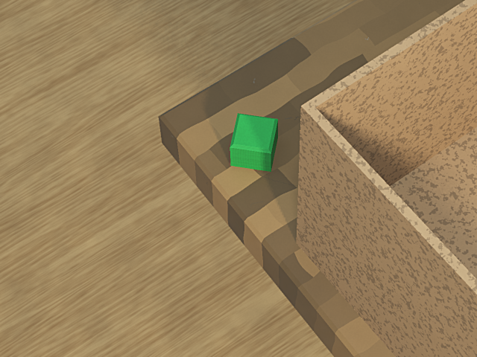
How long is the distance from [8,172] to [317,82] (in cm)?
103.8

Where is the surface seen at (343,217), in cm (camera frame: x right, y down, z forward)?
(4.5, 1.7, 57.0)

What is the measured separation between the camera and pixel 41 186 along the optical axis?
5.459ft

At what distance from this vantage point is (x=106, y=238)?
1.62 metres

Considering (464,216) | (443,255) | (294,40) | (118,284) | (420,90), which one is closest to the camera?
(443,255)

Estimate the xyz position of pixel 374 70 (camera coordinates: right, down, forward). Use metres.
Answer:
(0.056, -0.045, 0.549)

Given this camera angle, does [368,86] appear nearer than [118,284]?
Yes

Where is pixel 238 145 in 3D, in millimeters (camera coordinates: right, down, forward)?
(0, -16, 649)

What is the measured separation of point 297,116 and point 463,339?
186mm

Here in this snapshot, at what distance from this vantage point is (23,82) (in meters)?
1.74

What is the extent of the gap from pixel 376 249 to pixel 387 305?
0.04 m

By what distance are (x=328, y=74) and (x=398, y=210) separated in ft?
0.63

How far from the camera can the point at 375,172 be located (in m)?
0.52

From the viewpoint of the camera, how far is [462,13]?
56.3 cm

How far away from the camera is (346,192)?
55.0 centimetres

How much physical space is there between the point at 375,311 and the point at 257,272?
99.7cm

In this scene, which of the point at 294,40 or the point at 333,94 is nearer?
the point at 333,94

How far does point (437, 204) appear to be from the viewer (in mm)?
649

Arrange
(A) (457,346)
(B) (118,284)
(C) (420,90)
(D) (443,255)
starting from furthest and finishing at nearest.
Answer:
1. (B) (118,284)
2. (C) (420,90)
3. (A) (457,346)
4. (D) (443,255)

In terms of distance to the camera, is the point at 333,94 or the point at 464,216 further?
the point at 464,216

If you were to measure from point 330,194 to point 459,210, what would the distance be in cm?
10.5

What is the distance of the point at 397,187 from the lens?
0.66m

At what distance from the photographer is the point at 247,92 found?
68.9 cm
